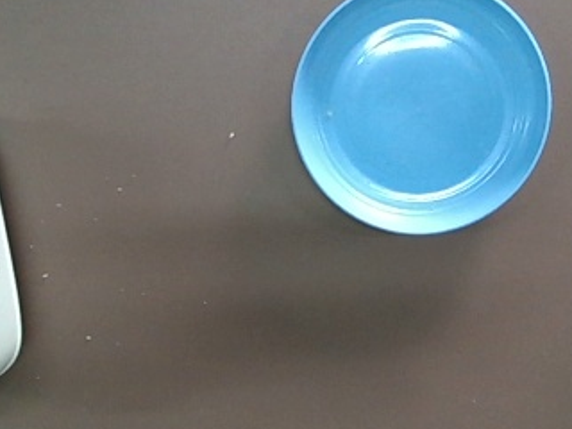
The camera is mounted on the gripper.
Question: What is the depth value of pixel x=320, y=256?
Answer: 58 centimetres

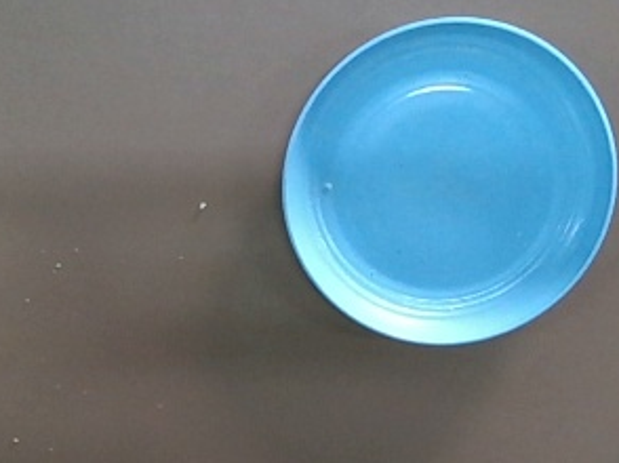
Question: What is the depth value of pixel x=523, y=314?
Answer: 52 centimetres

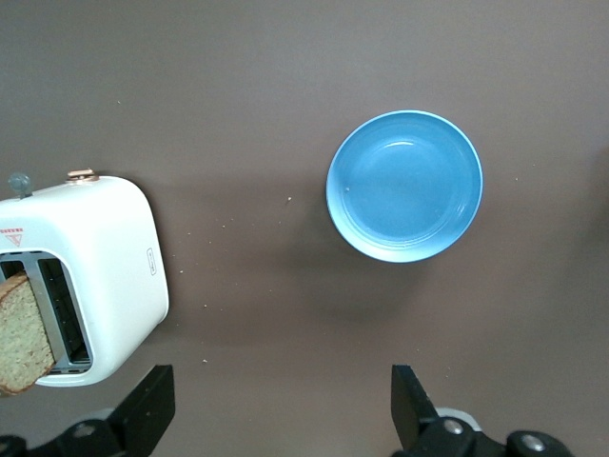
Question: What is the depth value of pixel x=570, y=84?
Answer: 45 centimetres

